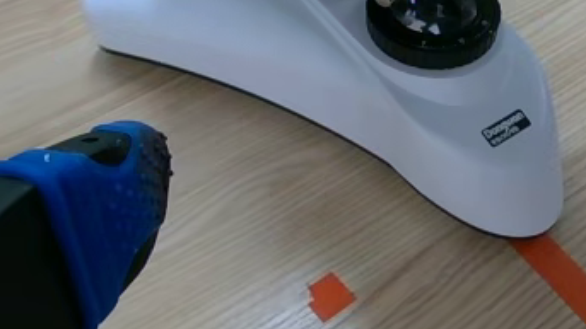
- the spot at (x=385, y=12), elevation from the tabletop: 8.9 cm
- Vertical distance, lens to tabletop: 30.1 cm
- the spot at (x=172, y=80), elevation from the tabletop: 0.0 cm
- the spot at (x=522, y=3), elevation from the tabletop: 0.0 cm
